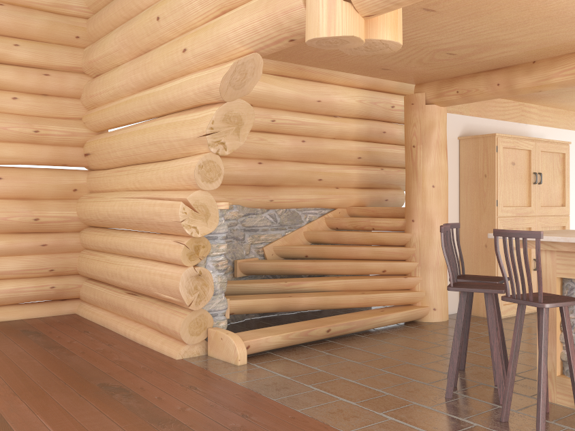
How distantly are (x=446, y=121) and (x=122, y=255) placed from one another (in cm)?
440

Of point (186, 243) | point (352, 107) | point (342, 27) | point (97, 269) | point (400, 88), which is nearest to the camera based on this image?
point (342, 27)

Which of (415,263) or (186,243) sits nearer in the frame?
(186,243)

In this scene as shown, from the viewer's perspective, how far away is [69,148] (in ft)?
27.0

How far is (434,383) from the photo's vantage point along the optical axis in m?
5.04

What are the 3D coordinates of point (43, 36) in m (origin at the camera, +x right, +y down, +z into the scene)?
(-3.20, -2.35, 7.89)

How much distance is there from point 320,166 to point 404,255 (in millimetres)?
1697

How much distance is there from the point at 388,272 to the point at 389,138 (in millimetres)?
2400

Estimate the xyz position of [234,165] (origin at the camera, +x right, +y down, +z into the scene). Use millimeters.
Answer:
(-659, -622, 7536)

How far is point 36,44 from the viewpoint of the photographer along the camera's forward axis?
7.83 m

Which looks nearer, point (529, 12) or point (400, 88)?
point (529, 12)

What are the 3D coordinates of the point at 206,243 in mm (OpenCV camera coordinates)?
(-794, 274, 5957)

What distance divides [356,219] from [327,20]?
4.56 meters

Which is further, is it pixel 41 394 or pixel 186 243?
pixel 186 243

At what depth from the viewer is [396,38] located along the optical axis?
4.24m

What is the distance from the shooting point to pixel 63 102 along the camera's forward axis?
26.6 feet

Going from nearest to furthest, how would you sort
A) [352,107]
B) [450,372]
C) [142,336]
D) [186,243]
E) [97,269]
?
[450,372], [186,243], [142,336], [97,269], [352,107]

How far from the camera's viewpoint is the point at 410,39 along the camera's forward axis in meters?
5.64

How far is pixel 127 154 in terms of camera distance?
23.2ft

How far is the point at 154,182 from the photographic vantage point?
6.55m

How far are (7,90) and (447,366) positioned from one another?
625cm

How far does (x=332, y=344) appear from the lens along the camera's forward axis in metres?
6.45

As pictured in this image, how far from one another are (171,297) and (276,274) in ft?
6.43
